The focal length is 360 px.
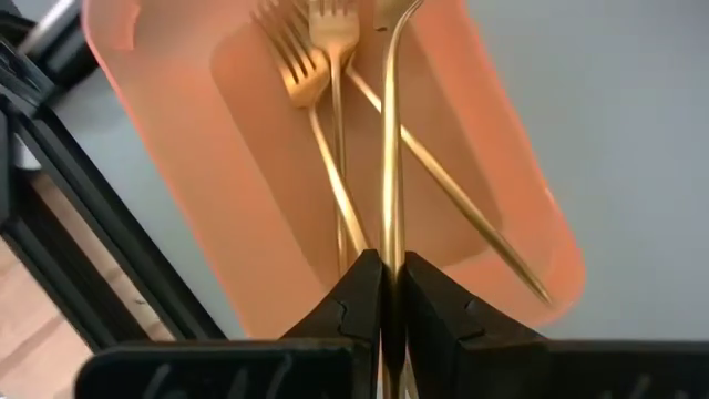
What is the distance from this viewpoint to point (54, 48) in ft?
0.621

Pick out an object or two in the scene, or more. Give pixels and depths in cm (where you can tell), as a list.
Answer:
- thin gold handle (469, 214): 18.1 cm
- gold fork (390, 133)
- salmon bin (205, 166): 19.5 cm

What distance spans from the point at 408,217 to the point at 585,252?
92 mm

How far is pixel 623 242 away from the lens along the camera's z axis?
178 millimetres

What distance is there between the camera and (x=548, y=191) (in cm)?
18.0

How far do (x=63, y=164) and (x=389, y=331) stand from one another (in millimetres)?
216

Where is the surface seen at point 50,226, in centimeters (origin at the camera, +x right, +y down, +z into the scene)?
(-19.3, 1.5, 22.3)

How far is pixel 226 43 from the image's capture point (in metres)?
0.192

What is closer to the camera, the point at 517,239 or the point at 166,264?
the point at 517,239

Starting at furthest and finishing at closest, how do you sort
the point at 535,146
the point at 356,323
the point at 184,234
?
the point at 184,234 > the point at 535,146 > the point at 356,323

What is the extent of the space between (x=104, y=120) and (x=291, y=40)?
12.3 cm

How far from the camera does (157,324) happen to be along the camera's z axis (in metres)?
0.230

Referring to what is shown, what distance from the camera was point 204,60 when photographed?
0.637 feet

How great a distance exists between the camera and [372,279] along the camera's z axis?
0.083 metres

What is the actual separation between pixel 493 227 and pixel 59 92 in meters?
0.246

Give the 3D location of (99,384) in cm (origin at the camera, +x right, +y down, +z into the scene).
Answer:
(-2.6, 1.8, 3.5)

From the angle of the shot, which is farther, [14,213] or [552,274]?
[14,213]

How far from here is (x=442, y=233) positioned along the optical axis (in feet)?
0.617
